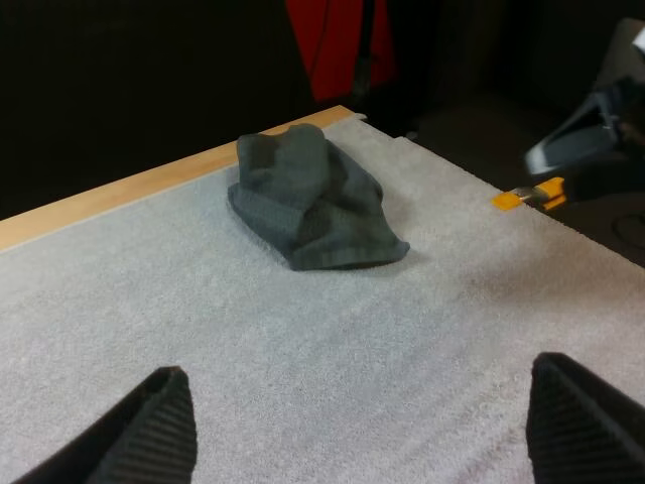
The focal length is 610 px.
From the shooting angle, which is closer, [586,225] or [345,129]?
[345,129]

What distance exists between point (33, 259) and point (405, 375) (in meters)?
0.40

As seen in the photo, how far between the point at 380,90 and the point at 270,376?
110.6 centimetres

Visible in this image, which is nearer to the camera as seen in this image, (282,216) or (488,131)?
(282,216)

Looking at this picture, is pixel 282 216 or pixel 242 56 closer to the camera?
pixel 282 216

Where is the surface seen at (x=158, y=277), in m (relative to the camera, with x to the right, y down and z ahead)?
(-0.180, 0.025, 0.627)

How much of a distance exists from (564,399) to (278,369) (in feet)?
1.55

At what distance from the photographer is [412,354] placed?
0.57m

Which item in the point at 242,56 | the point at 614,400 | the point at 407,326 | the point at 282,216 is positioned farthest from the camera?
the point at 242,56

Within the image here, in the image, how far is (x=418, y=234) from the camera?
0.71 m

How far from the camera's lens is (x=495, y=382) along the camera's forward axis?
550 mm

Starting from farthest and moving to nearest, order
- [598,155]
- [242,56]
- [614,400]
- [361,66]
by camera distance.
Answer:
[361,66] → [242,56] → [598,155] → [614,400]

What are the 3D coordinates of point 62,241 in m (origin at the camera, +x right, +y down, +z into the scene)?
(-0.290, -0.012, 0.659)

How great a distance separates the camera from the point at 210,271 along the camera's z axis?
2.094 feet

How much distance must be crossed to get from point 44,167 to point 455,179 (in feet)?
2.06

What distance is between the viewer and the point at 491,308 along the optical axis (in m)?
0.62

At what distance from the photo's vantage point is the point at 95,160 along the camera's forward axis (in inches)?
39.96

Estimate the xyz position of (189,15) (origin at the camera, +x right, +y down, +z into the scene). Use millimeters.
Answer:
(-237, -387, 1007)

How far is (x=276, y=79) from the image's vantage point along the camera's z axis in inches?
47.72

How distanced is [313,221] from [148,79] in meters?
0.52

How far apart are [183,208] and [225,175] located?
8.1cm

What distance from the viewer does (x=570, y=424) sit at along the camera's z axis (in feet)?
0.29

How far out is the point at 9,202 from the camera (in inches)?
37.28
